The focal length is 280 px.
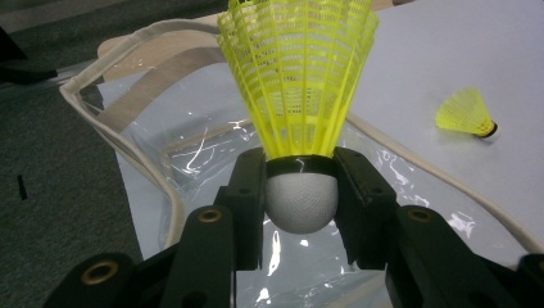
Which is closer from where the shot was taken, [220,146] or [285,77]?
[285,77]

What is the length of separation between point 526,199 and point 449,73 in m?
0.212

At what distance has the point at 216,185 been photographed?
1.119 ft

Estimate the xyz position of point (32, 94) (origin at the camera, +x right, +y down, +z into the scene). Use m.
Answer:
(-0.977, -0.244, 1.125)

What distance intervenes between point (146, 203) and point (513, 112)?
543 millimetres

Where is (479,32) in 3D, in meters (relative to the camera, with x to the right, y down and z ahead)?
(0.365, -0.215, 0.487)

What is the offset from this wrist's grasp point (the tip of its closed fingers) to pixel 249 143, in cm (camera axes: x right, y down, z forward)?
(-3.9, -2.2, 24.7)

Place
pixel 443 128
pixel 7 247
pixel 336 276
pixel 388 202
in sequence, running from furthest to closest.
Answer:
pixel 7 247 → pixel 443 128 → pixel 336 276 → pixel 388 202

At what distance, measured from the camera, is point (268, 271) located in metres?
0.308

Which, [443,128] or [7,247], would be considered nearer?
[443,128]

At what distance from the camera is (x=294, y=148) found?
0.097 m

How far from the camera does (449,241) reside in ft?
0.200

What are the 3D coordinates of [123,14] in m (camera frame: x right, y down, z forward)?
(-0.704, -0.660, 1.308)

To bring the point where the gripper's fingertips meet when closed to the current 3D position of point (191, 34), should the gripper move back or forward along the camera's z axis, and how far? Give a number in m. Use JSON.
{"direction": "forward", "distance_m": 0.153}

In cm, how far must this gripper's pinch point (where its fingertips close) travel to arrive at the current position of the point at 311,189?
2.4

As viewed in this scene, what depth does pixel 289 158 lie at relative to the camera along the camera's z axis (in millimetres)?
94

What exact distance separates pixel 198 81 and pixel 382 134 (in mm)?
270

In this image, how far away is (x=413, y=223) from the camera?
67mm

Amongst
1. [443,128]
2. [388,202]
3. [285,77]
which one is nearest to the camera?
[388,202]

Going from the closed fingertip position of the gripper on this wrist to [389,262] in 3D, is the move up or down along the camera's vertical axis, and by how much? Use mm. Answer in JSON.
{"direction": "down", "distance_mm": 22}

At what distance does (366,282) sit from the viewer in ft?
0.986

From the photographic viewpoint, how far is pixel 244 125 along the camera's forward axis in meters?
0.368

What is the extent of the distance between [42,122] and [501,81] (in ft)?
4.666

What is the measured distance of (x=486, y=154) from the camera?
39.1cm

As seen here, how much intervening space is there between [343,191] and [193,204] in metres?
0.273

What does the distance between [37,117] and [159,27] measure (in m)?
1.187

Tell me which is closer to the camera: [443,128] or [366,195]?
[366,195]
